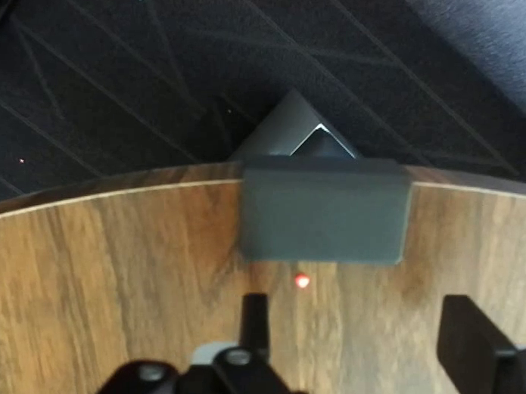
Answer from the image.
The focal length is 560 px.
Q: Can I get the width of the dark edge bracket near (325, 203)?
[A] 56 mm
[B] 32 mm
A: [B]
